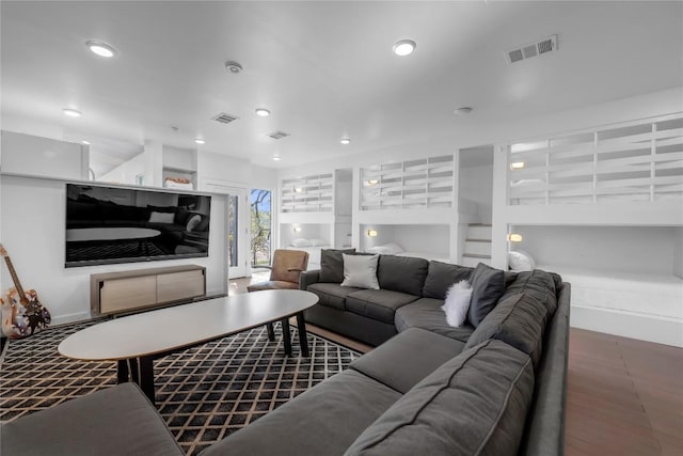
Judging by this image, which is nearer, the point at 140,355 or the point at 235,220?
the point at 140,355

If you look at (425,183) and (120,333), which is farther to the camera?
(425,183)

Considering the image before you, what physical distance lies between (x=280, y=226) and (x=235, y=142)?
8.32 feet

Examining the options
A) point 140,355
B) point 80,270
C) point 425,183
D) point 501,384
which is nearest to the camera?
point 501,384

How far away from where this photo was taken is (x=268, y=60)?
2467 millimetres

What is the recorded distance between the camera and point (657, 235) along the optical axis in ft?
12.4

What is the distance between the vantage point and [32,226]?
321 cm

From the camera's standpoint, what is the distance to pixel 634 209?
3.05 meters

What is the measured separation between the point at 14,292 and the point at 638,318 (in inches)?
259

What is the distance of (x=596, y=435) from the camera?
1718mm

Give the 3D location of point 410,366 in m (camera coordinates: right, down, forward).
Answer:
(0.37, 0.75, 1.55)

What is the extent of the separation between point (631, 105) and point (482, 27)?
2.35m

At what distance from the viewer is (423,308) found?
2609mm

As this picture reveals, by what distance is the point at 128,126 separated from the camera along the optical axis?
4.18 m

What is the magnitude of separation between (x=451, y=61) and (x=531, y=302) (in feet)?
6.77

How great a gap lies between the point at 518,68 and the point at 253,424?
3261 mm

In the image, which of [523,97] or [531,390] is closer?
[531,390]

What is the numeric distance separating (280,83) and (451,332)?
2740 millimetres

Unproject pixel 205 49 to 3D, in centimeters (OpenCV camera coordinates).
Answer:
(-111, -146, 234)

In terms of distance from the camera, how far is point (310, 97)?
319cm

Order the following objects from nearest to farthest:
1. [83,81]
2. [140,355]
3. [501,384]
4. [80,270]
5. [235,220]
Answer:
[501,384] → [140,355] → [83,81] → [80,270] → [235,220]

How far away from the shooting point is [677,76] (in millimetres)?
2652

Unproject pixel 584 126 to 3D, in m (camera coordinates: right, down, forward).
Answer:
(2.83, -1.18, 3.33)
